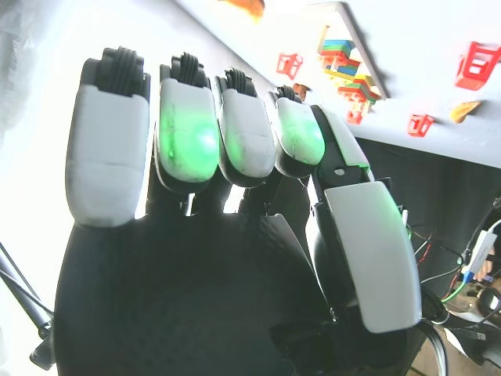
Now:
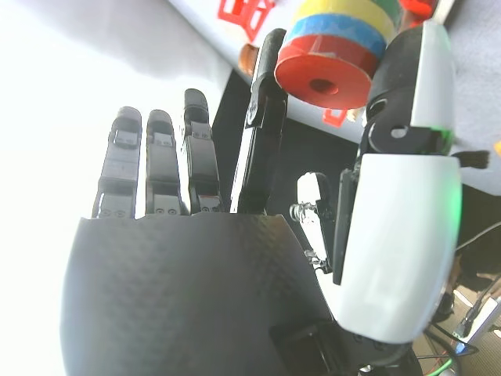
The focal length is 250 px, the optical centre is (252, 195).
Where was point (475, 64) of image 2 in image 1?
[394, 73]
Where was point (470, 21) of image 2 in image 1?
[376, 57]
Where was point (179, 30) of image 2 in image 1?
[258, 80]
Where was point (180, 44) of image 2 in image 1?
[258, 87]
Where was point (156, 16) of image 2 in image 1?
[247, 75]
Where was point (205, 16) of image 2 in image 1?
[271, 72]
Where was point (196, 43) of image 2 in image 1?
[266, 86]
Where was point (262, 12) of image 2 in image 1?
[296, 67]
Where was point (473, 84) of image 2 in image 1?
[404, 83]
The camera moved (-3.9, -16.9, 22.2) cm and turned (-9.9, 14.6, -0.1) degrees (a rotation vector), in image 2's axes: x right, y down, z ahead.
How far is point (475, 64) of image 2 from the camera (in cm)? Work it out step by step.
In image 1: (394, 73)
Lens distortion: too large to triangulate
Estimated depth ≈ 17.9 cm
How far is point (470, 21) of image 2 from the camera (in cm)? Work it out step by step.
In image 1: (376, 57)
Lens distortion: too large to triangulate
Estimated depth ≈ 14.5 cm
